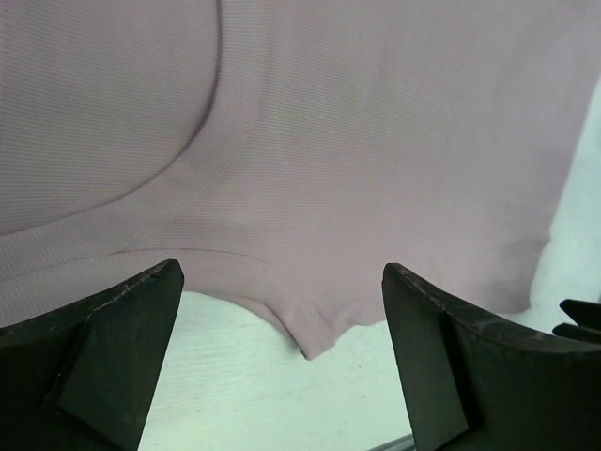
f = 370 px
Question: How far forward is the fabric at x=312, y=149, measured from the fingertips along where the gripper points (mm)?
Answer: It's 101 millimetres.

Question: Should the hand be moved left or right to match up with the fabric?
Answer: Right, as far as I can tell.

